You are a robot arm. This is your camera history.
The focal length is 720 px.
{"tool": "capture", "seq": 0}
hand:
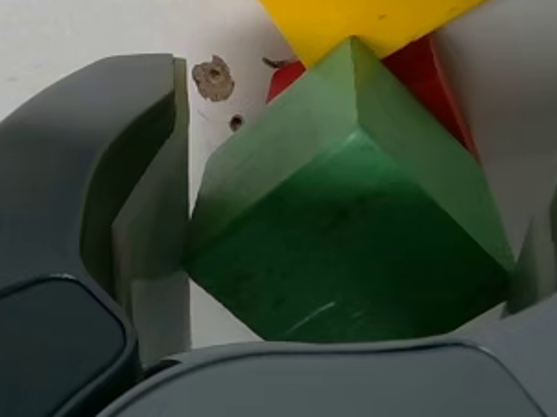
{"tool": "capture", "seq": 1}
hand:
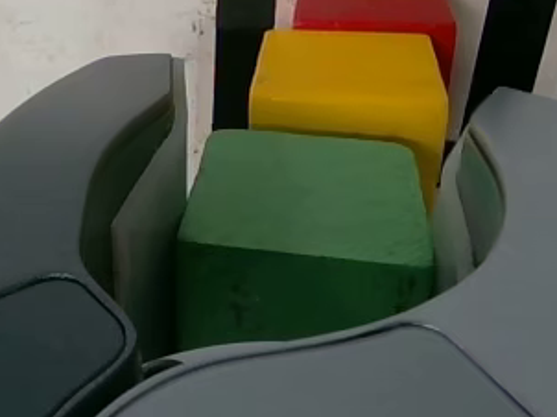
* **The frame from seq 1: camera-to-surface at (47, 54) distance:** 23.0 centimeters
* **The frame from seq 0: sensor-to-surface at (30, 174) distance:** 8.8 centimeters
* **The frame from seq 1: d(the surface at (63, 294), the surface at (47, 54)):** 17.7 centimeters
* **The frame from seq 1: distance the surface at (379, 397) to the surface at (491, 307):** 1.6 centimeters
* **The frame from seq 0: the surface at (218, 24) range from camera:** 17.9 centimeters
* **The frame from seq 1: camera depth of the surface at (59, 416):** 6.3 centimeters
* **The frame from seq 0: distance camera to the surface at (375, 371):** 6.6 centimeters
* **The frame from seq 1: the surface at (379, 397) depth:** 6.4 centimeters
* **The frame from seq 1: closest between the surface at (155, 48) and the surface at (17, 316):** the surface at (17, 316)
